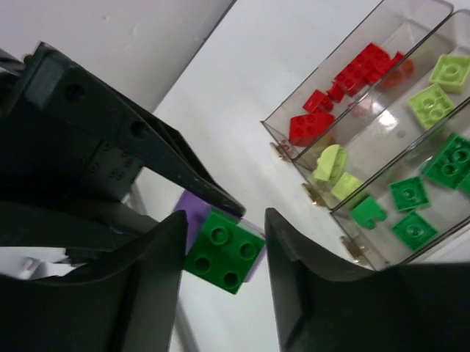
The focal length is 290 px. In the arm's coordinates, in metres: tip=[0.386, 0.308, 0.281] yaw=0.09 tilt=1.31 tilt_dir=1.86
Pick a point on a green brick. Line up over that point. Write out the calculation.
Green brick: at (222, 254)
Going straight down, the gripper lands at: (226, 215)
Error right in the picture: about -0.002 m
Error up in the picture: about -0.019 m
Picture right, in the arm's axes = (cos(yaw), sin(yaw)) = (cos(0.09), sin(0.09)) = (0.996, 0.090)
Picture up, in the arm's axes = (-sin(yaw), cos(yaw)) = (-0.090, 0.996)
Move = error right * picture right + error up * picture up = -0.002 * (0.996, 0.090) + (-0.019) * (-0.090, 0.996) = (0.000, -0.019) m
New position = tip + move = (0.386, 0.308) + (0.000, -0.019) = (0.386, 0.289) m
Distance to move = sqrt(0.000^2 + (-0.019)^2) = 0.019 m
Lined up before the move (within 0.02 m)? 0.019 < 0.02, so yes
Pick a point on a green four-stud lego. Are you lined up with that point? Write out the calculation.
Green four-stud lego: at (451, 71)
Going straight down, the gripper lands at: (226, 215)
Error right in the picture: about 0.134 m
Error up in the picture: about 0.182 m
Picture right, in the arm's axes = (cos(yaw), sin(yaw)) = (cos(0.09), sin(0.09)) = (0.996, 0.090)
Picture up, in the arm's axes = (-sin(yaw), cos(yaw)) = (-0.090, 0.996)
Move = error right * picture right + error up * picture up = 0.134 * (0.996, 0.090) + 0.182 * (-0.090, 0.996) = (0.117, 0.193) m
New position = tip + move = (0.386, 0.308) + (0.117, 0.193) = (0.503, 0.501) m
Distance to move = sqrt(0.117^2 + 0.193^2) = 0.226 m
Lined up (within 0.02 m)? 0.226 >= 0.02, so no
